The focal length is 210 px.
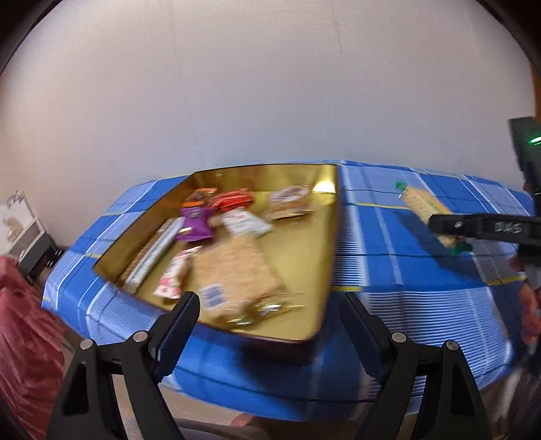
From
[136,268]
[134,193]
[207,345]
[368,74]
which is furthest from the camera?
[134,193]

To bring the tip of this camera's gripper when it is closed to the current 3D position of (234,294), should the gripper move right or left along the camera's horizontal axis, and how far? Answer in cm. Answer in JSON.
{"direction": "left", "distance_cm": 3.0}

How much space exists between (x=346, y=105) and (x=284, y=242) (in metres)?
0.364

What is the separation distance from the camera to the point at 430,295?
158 mm

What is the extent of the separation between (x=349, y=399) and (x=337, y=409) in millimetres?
12

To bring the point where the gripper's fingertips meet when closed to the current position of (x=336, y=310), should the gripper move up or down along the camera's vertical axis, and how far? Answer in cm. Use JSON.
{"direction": "down", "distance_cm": 3.4}

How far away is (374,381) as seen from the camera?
0.116 meters

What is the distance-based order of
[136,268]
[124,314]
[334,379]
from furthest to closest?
[136,268], [124,314], [334,379]

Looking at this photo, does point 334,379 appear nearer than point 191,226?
Yes

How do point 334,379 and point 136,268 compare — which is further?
point 136,268

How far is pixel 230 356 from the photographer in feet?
0.504

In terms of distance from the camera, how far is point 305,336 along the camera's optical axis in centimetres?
16.1

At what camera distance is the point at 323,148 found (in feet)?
1.513

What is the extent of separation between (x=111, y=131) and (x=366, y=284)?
0.826 m

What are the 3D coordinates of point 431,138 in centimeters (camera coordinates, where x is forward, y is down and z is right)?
(36.1, -24.6, 41.3)

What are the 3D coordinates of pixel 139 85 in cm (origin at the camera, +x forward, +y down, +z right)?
(39.8, -44.0, -37.7)

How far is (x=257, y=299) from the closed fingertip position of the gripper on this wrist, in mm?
52

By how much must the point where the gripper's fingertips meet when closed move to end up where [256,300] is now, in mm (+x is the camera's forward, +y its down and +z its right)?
(48, 22, -10)

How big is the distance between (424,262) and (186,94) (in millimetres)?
607

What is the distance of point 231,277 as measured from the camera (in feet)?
0.631

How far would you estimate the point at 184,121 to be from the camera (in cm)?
46.7

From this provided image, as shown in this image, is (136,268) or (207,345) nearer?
(207,345)

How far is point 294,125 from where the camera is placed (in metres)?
0.437

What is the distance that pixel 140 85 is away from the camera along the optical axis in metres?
0.398

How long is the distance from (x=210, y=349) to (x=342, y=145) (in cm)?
48.5

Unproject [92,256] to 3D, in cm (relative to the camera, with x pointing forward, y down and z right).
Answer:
(31.3, 4.1, -36.6)

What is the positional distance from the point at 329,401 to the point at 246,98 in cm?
54.9
